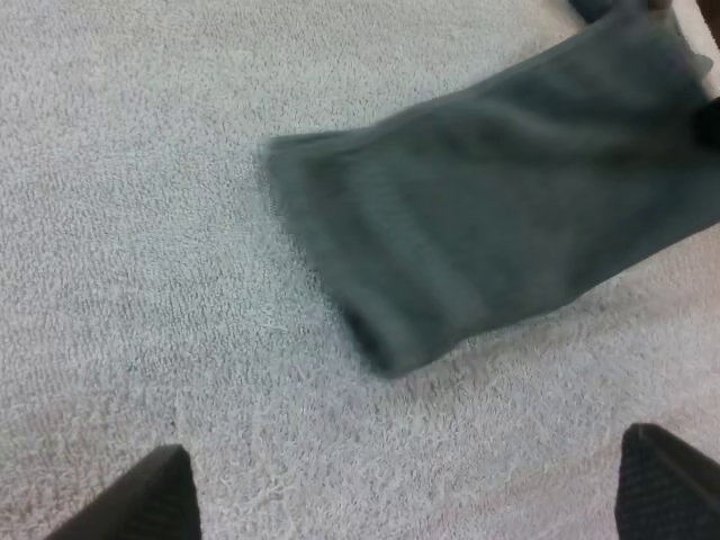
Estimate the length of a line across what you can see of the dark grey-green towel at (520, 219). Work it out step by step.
Actual span: about 15.2 cm
Endpoints: (468, 88), (556, 307)
Apparent span = sqrt((556 - 468)^2 + (307 - 88)^2) = 236 px
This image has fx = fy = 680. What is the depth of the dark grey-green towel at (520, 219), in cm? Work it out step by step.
Depth = focal length * actual span / apparent span = 680 * 15.2 / 236 = 43.8 cm
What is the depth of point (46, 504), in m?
0.27
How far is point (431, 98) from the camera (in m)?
0.44
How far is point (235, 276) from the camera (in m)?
0.34
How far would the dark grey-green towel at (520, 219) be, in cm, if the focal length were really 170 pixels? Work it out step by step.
Depth = focal length * actual span / apparent span = 170 * 15.2 / 236 = 10.9 cm
